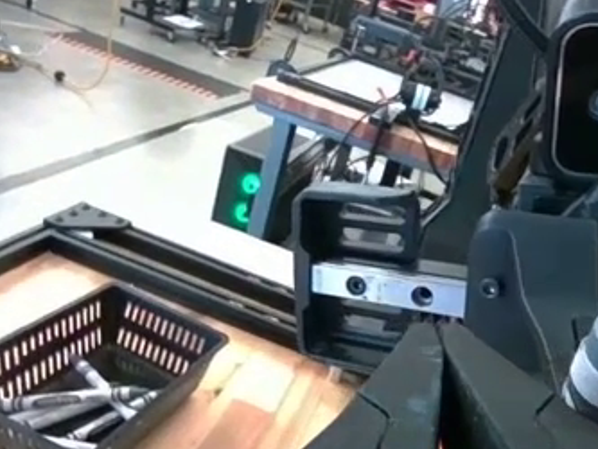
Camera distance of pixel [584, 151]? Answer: about 14.7 centimetres
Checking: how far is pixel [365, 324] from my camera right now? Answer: about 18.4 centimetres
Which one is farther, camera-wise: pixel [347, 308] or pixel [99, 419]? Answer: pixel [99, 419]
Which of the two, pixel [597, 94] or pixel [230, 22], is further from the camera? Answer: pixel [230, 22]
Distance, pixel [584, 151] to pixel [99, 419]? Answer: about 37.9 centimetres
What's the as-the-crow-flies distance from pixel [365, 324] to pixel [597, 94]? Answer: about 9.6 centimetres
